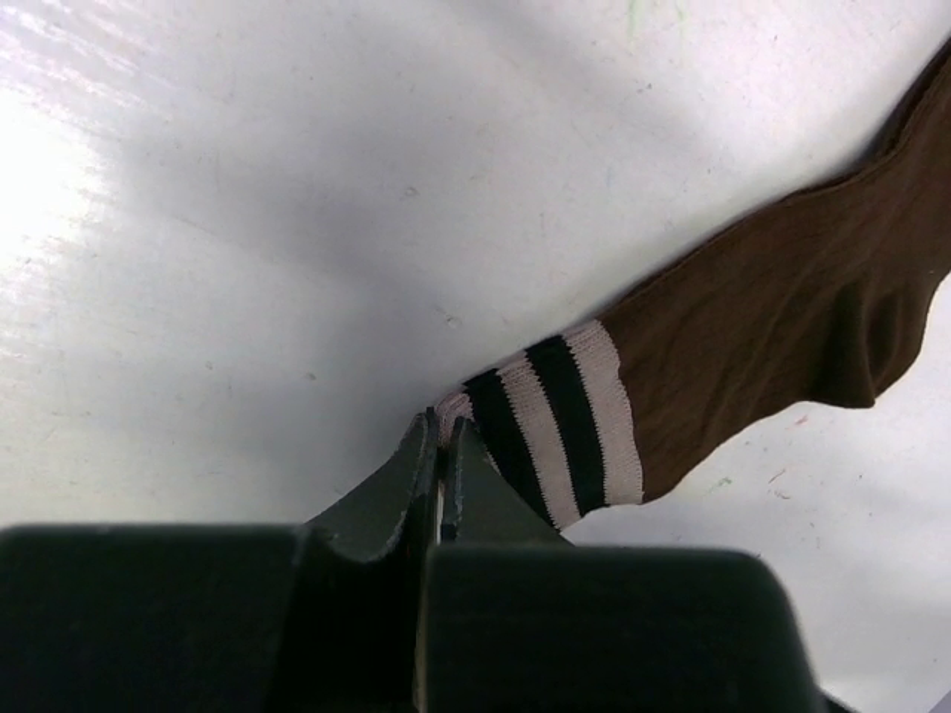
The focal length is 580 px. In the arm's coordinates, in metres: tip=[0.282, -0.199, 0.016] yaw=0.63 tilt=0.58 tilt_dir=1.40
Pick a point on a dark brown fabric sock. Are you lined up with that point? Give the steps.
Dark brown fabric sock: at (800, 305)
Spot straight below the gripper: (437, 412)
Offset right in the picture ~ 0.123 m
Offset up in the picture ~ 0.014 m
Picture right, in the arm's axes = (cos(yaw), sin(yaw)) = (cos(0.63), sin(0.63)) = (0.808, 0.589)
Picture up, in the arm's axes = (-sin(yaw), cos(yaw)) = (-0.589, 0.808)
Move = offset right * picture right + offset up * picture up = 0.123 * (0.808, 0.589) + 0.014 * (-0.589, 0.808) = (0.091, 0.084) m
Goal = tip + move = (0.282, -0.199) + (0.091, 0.084) = (0.373, -0.115) m
Distance to move = sqrt(0.091**2 + 0.084**2) = 0.124 m
Lined up (within 0.02 m)? 0.124 >= 0.02, so no
